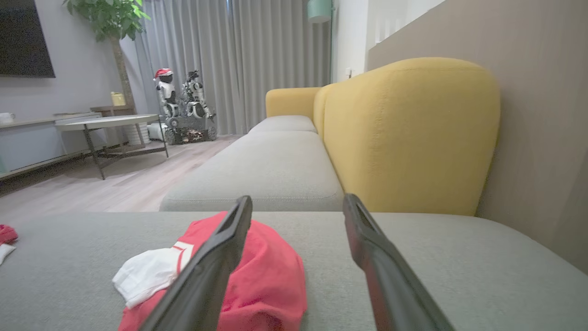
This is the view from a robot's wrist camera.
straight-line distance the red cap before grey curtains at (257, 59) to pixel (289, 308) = 152.6 in.
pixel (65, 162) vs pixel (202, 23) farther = Pixel (202, 23).
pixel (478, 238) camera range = 14.6 in.
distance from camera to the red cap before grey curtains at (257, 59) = 136.2 in.
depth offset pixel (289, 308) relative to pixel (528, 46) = -9.6 in.
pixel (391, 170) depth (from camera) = 20.9 in.
